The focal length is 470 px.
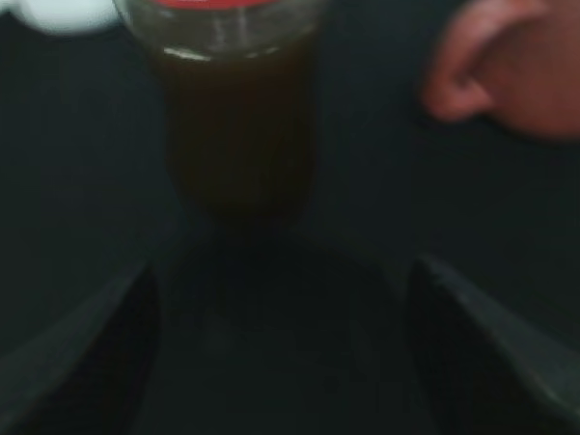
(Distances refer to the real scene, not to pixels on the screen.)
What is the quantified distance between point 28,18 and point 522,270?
10.20 inches

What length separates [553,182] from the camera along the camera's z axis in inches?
7.88

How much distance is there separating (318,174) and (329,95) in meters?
0.043

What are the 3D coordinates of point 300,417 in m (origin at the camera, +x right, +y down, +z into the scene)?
(0.004, 0.067, 0.163)

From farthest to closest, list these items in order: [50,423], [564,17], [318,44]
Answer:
1. [318,44]
2. [564,17]
3. [50,423]

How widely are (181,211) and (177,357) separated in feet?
0.186

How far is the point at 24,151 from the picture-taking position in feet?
0.673

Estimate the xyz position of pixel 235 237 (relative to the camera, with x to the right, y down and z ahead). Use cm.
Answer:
(-2.1, 0.8, 18.8)

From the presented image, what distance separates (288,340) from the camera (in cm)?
17.3

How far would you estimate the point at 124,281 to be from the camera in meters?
0.105

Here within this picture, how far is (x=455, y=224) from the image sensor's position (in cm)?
19.2

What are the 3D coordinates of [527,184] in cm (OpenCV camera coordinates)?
(10.0, -1.4, 20.0)

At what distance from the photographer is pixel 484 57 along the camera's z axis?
201 mm

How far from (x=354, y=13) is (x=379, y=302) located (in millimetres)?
153

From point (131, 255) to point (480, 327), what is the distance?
0.139 meters

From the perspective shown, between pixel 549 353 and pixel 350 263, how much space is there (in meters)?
0.110

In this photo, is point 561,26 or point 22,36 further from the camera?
point 22,36

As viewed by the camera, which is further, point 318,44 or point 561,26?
point 318,44

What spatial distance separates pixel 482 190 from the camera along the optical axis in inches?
7.82

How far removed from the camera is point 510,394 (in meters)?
0.071

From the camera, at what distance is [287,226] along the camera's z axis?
7.49 inches

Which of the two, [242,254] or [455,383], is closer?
[455,383]

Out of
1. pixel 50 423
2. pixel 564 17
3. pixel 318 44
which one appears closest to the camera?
pixel 50 423
